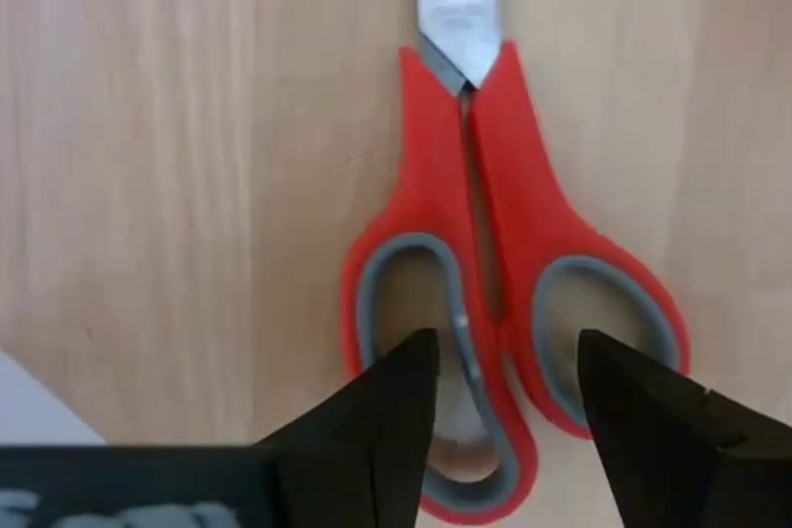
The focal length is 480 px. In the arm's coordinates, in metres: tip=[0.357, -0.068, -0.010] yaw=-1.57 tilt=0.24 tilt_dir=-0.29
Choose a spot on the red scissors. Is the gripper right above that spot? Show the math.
Red scissors: pixel (462, 65)
Where the gripper would land: (505, 347)
Error right in the image ~ -0.011 m
Error up in the image ~ 0.060 m
Image right, in the arm's axes = (cos(yaw), sin(yaw)) = (cos(-1.57), sin(-1.57)) = (0.001, -1.000)
Image up, in the arm's axes = (-sin(yaw), cos(yaw)) = (1.000, 0.001)
Move = error right * image right + error up * image up = -0.011 * (0.001, -1.000) + 0.060 * (1.000, 0.001) = (0.060, 0.011) m
Goal = tip + move = (0.357, -0.068) + (0.060, 0.011) = (0.417, -0.057) m
Distance to move = sqrt(0.060**2 + 0.011**2) = 0.061 m
Lined up (within 0.02 m)? 0.061 >= 0.02, so no
